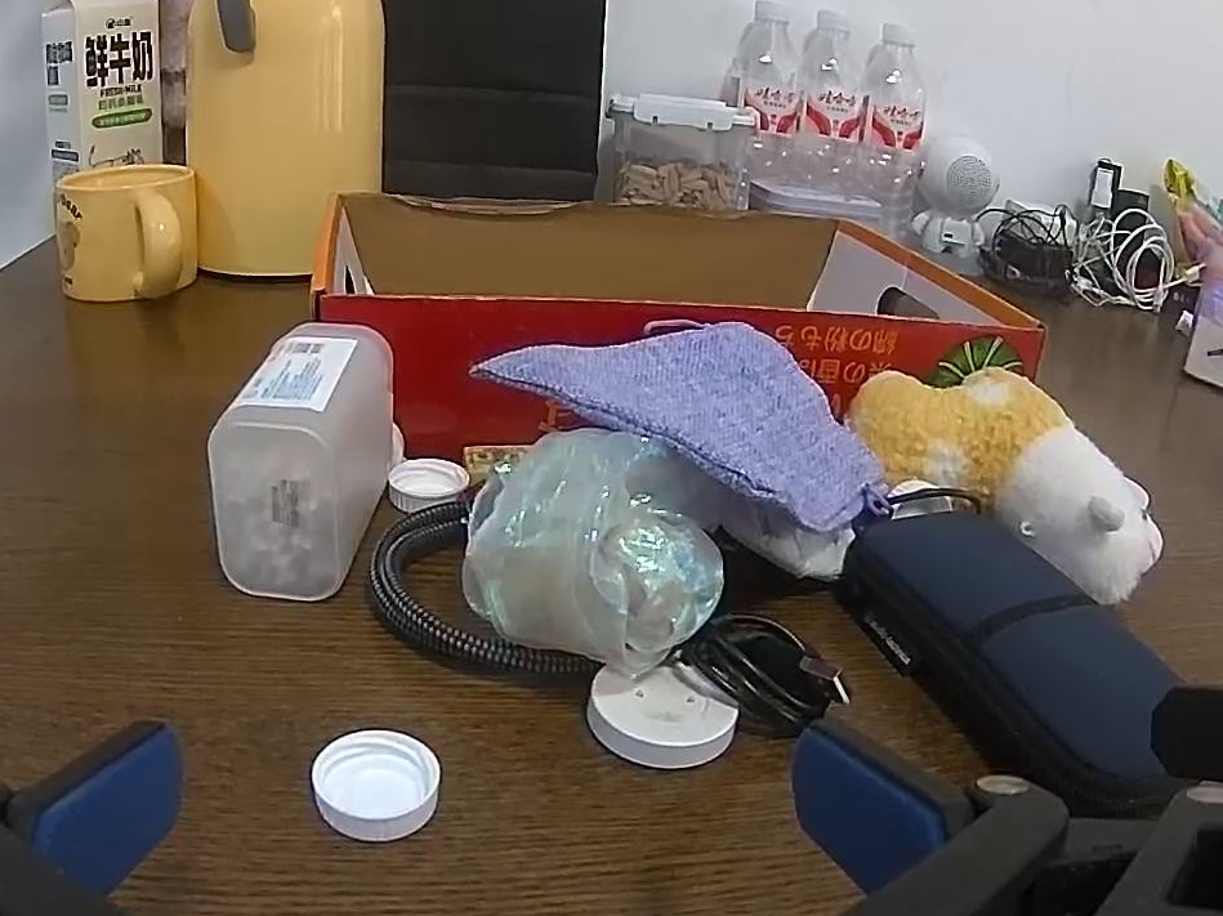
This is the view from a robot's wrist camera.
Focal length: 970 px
Question: What's the white bottle cap located at 375,782's width in mm? Answer in JSON.
Answer: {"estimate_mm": 31}

